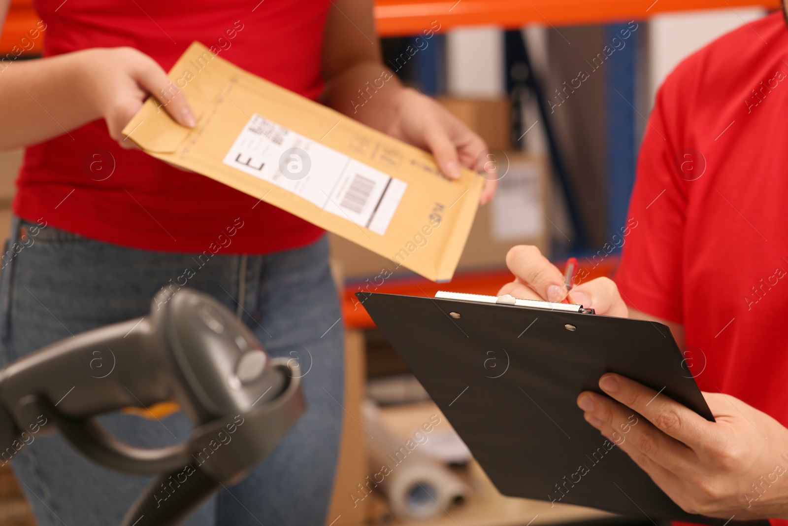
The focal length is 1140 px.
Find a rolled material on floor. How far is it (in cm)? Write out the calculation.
Position in the image: (409, 472)
Edge pixels: (363, 410), (443, 511)
Span in the image = sqrt((443 - 363)^2 + (511 - 410)^2) = 129 px
Physical span ≈ 18.8 cm
Depth = focal length * physical span / span in the image = 1140 * 18.8 / 129 = 166.1 cm
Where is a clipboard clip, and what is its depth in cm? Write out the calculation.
Position in the image: (514, 301)
Edge pixels: (435, 293), (593, 311)
Span in the image = sqrt((593 - 435)^2 + (311 - 293)^2) = 159 px
Physical span ≈ 10.4 cm
Depth = focal length * physical span / span in the image = 1140 * 10.4 / 159 = 74.6 cm
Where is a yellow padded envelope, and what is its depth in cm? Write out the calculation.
Position in the image: (312, 165)
Edge pixels: (151, 98), (467, 234)
Span in the image = sqrt((467 - 151)^2 + (234 - 98)^2) = 344 px
Physical span ≈ 27.1 cm
Depth = focal length * physical span / span in the image = 1140 * 27.1 / 344 = 89.8 cm
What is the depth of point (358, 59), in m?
1.043
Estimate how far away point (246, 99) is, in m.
0.917
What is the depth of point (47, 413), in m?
0.618
